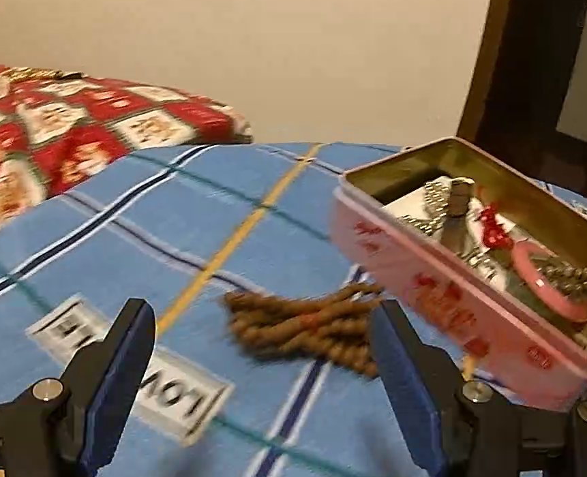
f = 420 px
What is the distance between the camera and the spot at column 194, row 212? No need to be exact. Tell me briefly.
Around 11 in.
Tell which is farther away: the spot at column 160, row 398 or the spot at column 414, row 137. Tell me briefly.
The spot at column 414, row 137 is the farther one.
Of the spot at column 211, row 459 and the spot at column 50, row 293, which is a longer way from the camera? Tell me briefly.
The spot at column 50, row 293, I'd say.
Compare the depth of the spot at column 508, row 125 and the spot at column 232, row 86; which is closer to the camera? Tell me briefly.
the spot at column 232, row 86
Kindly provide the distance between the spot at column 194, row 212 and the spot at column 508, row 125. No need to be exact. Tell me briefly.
About 114 in apart.
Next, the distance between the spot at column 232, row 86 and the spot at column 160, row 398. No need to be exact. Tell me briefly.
Looks like 52 in.
